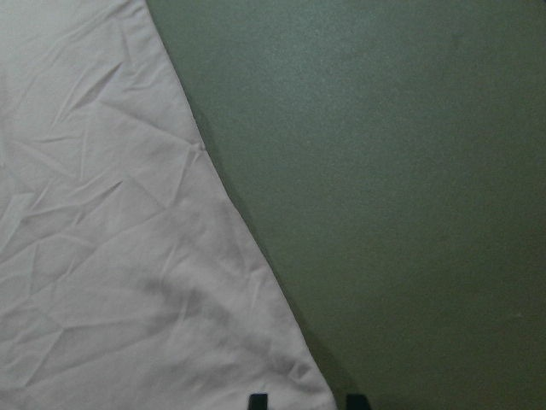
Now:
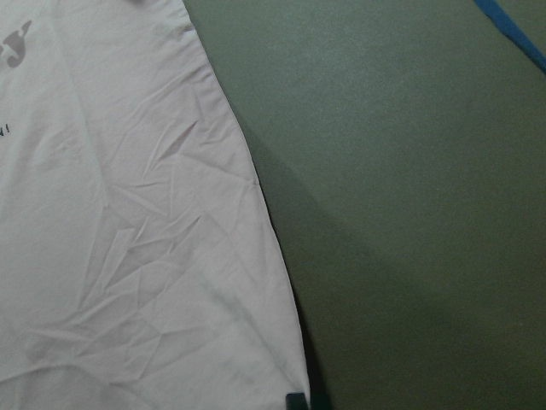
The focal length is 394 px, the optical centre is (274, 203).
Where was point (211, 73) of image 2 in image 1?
[143, 7]
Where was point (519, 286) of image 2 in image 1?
[518, 265]
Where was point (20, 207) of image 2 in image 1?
out of view
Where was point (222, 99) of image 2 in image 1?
[154, 37]
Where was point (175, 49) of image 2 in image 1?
out of view
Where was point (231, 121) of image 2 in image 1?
[165, 64]
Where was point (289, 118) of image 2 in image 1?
[235, 58]
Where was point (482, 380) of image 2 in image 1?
[469, 388]
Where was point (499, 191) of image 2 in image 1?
[492, 146]
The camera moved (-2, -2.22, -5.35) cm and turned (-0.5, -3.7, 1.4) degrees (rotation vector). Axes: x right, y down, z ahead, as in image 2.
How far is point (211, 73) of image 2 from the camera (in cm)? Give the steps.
Match in image 1: (143, 7)
Lens distortion: small
Corrected for the turn = (143, 7) rotated by (0.5, 3.7, -1.4) degrees = (166, 9)
Parallax in y = 9 - 73 = -64 px
Pixels from centre = 9 - 203 = -194 px
Depth = (focal length · move down - pixels from centre · move ahead) / parallax = (394 · (-2.22) - (-194) · (-5.35)) / (-64) = (-874.68 - 1037.9) / (-64) = -1912.58 / (-64) = 29.9 cm
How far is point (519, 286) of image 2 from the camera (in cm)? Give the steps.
Match in image 1: (518, 265)
Lens distortion: small
Corrected for the turn = (518, 265) rotated by (0.5, 3.7, -1.4) degrees = (556, 258)
Parallax in x = 556 - 519 = 37 px
Pixels from centre = 556 - 274 = 282 px
Depth = (focal length · move right - pixels from centre · move ahead) / parallax = (394 · (-2) - 282 · (-5.35)) / 37 = (-788 - (-1508.7)) / 37 = 720.7 / 37 = 19.5 cm
